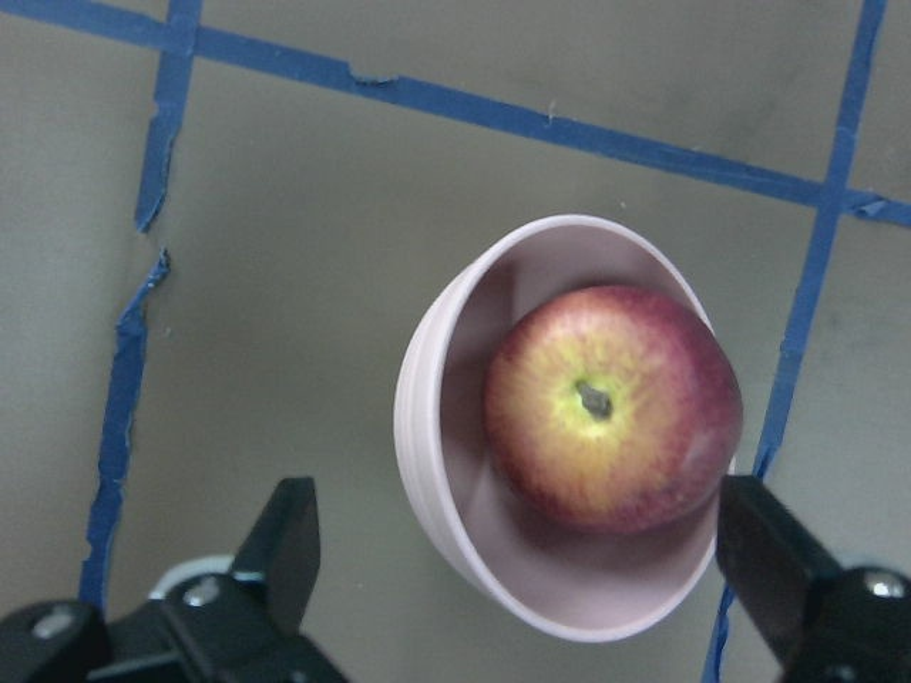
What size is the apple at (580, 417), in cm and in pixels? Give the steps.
Actual span ~ 7.4 cm
Edges: (489, 440), (735, 379)
Apparent span = sqrt((735 - 489)**2 + (440 - 379)**2) = 253 px
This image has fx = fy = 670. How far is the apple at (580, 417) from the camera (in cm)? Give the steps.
Distance = focal length * actual span / apparent span = 670 * 7.4 / 253 = 19.6 cm
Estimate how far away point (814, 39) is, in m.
0.252
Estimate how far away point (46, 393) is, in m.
0.221
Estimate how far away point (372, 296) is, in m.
0.235
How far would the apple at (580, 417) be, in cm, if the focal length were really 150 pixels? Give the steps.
Distance = focal length * actual span / apparent span = 150 * 7.4 / 253 = 4.4 cm
